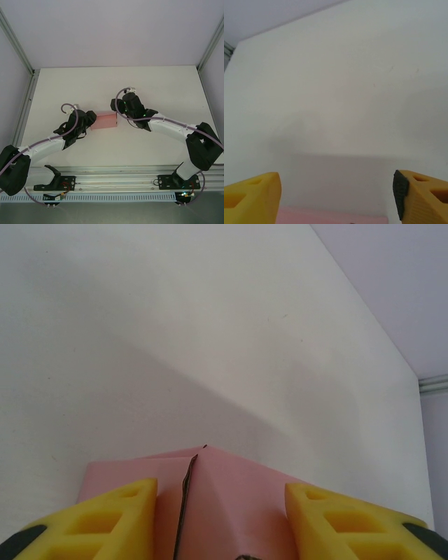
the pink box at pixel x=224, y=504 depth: 3.5 in
